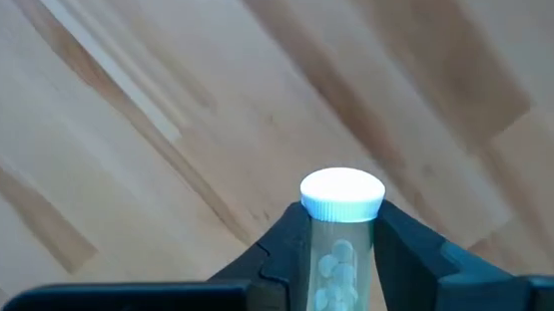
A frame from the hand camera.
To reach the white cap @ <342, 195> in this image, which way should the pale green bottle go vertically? up
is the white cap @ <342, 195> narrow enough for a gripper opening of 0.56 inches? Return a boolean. false
